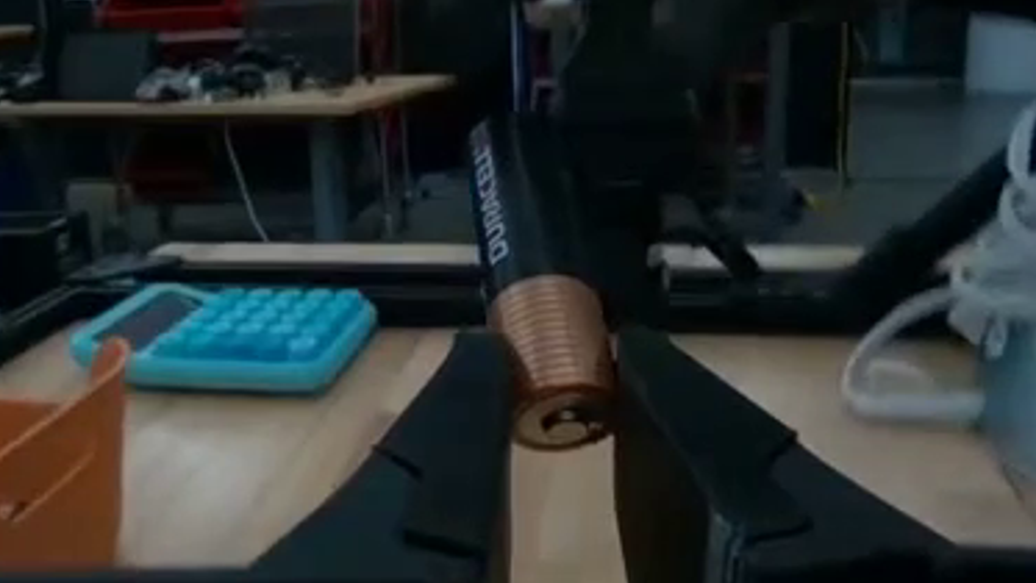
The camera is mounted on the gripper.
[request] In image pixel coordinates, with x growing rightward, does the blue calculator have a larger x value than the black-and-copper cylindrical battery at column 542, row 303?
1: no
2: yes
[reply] 1
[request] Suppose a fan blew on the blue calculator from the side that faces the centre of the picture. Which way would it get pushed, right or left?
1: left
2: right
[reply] 1
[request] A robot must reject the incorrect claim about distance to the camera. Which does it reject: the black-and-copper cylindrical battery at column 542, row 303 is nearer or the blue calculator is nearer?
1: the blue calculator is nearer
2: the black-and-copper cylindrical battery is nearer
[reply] 1
